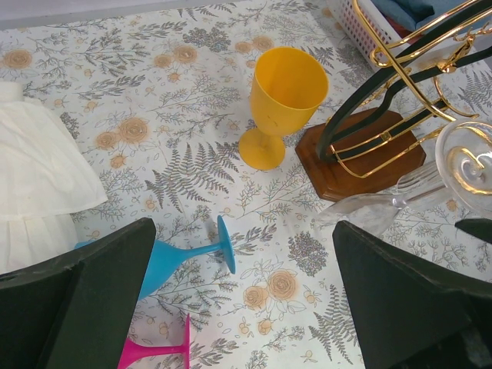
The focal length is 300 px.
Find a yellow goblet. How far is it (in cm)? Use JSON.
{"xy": [289, 88], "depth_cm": 37.4}
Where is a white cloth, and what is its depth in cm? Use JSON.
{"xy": [48, 182], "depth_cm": 37.9}
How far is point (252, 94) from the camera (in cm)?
33.6
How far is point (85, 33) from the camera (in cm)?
49.9
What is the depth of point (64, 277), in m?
0.078
